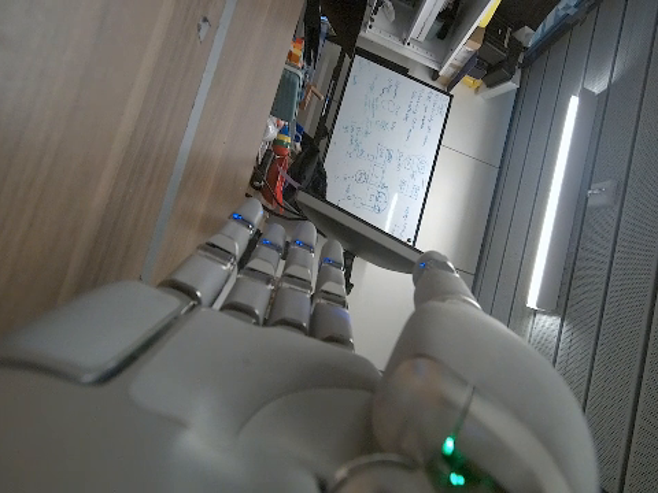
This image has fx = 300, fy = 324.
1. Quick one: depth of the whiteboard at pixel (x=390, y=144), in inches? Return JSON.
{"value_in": 74.8}
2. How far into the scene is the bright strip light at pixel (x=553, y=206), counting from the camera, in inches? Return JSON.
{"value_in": 64.4}
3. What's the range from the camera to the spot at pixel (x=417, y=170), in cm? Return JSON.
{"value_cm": 193.7}
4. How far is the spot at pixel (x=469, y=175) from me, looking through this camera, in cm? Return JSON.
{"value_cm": 224.2}
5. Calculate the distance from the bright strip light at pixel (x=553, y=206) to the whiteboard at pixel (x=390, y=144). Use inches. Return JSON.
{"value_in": 39.0}
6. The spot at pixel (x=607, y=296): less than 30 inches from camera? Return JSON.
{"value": false}
